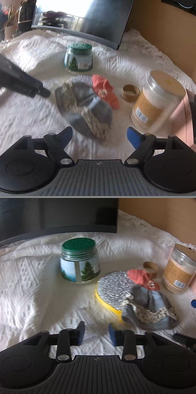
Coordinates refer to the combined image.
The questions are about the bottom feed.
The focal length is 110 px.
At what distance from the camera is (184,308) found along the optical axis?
0.643ft

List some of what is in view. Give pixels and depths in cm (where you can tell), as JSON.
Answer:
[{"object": "tan-lidded jar", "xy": [180, 275], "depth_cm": 18.6}, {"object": "monitor", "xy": [51, 216], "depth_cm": 20.4}, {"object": "cardboard ring", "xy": [150, 269]}, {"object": "green-lidded glass jar", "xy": [79, 264]}]

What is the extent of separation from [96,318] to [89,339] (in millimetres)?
39

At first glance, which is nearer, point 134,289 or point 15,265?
point 134,289

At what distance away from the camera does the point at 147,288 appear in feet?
0.615

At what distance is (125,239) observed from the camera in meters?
0.287

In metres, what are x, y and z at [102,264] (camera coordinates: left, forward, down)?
(-0.012, 0.271, -0.079)

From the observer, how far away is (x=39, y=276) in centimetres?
19.0

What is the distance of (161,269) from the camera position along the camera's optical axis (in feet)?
0.921

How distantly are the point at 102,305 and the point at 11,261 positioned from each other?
0.762ft

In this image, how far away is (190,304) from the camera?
0.202 m

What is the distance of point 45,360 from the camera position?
53 millimetres

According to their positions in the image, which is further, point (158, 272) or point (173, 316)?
point (158, 272)

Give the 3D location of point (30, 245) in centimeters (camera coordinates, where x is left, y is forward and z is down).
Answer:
(18.9, 25.1, -14.3)

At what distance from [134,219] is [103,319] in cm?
30.8

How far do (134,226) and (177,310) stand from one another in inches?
10.56

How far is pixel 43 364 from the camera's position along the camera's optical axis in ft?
0.161
